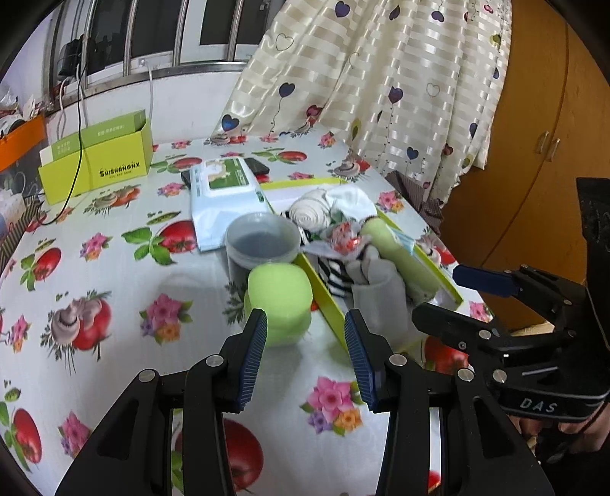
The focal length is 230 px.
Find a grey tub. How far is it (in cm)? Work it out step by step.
Pixel: (261, 244)
Edge pixels: (228, 261), (293, 222)
Size in the image = sqrt((293 - 228)^2 + (261 - 222)^2) = 76 px
True size: about 7.3 cm
Depth = focal length * true size / size in the image = 230 * 7.3 / 76 = 22.1 cm
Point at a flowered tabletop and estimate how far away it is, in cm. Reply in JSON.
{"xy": [114, 267], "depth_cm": 21.7}
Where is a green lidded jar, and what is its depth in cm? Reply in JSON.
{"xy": [280, 294], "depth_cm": 16.7}
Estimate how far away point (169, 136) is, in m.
0.492
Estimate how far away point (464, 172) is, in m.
0.753
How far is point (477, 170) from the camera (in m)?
0.738
